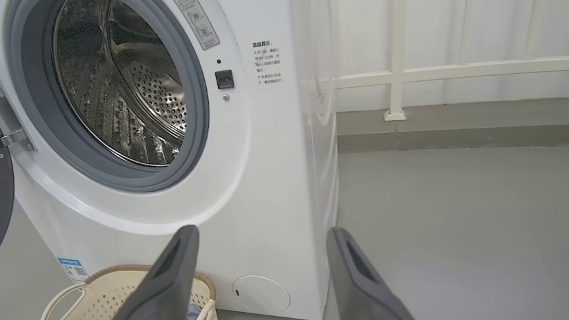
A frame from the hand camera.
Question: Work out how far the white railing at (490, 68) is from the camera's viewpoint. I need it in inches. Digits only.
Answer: 42.7

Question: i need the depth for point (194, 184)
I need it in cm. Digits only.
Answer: 48.9

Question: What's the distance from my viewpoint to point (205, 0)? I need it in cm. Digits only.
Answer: 35.9

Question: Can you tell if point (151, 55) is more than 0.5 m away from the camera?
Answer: Yes.

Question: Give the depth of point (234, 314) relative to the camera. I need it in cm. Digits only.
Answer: 61.3

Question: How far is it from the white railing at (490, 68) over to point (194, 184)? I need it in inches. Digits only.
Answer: 40.5

